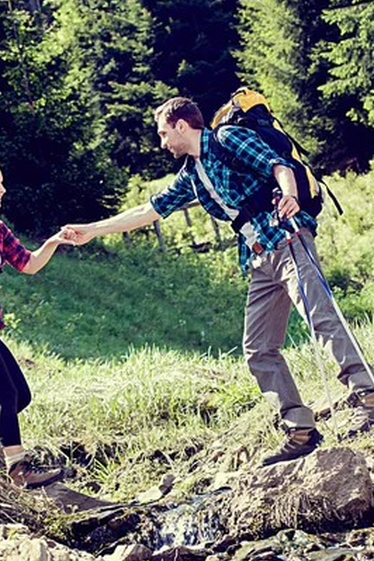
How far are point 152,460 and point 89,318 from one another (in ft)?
35.7

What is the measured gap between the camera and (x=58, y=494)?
6.39 m

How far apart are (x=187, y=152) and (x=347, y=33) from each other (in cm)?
2564

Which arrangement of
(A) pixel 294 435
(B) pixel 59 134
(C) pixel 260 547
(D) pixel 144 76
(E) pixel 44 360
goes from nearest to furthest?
(C) pixel 260 547, (A) pixel 294 435, (E) pixel 44 360, (B) pixel 59 134, (D) pixel 144 76

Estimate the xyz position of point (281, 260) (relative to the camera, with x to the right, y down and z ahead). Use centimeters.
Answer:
(52, -11, 614)

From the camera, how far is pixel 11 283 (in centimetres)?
1974

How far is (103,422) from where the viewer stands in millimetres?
8635

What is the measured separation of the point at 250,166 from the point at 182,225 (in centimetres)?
2426

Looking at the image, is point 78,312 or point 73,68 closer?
point 78,312

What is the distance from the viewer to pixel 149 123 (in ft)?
109

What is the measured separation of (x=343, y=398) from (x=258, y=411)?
2.27ft

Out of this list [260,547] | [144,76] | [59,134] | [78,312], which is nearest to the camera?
[260,547]

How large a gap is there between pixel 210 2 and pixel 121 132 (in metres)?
5.48

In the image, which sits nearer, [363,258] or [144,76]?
[363,258]

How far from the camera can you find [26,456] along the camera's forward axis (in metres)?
6.37

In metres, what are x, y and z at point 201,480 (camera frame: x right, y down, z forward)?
(0.10, 1.32, 7.28)

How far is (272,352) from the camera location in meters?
6.42

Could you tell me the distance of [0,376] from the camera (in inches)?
241

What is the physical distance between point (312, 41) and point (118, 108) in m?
6.39

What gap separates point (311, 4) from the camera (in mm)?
31199

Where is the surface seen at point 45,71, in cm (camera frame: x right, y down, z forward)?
(-317, -470, 2512)

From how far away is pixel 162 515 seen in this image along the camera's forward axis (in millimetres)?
6273

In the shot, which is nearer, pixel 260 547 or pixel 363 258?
pixel 260 547
